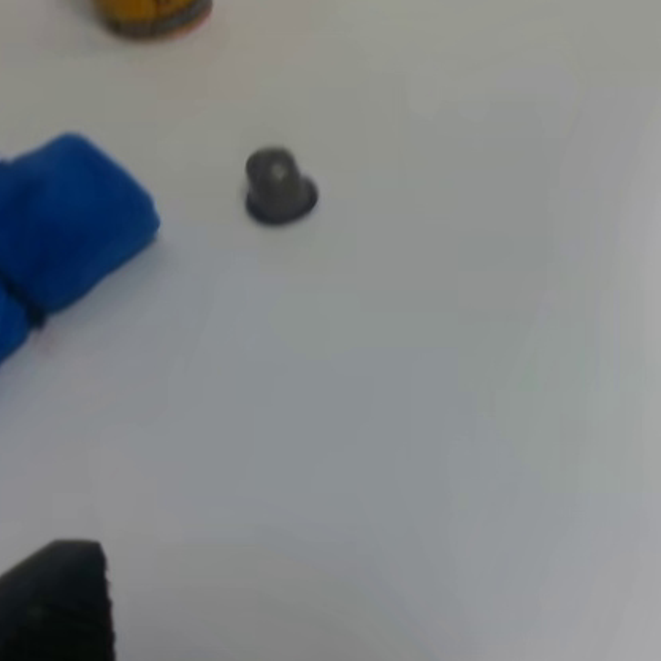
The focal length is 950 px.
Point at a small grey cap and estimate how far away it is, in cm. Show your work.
Position in the image: (284, 195)
Edge pixels: (282, 148), (282, 224)
Size in pixels = 224 − 148 = 76 px
True size ≈ 3.5 cm
Depth = focal length × true size ÷ size in pixels = 950 × 3.5 ÷ 76 = 43.8 cm
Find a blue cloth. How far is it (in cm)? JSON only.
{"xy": [51, 219], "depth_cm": 41.0}
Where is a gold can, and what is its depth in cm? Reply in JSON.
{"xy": [135, 10], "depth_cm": 52.3}
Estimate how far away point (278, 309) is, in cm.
42.8
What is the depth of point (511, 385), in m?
0.40
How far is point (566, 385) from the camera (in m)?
0.40
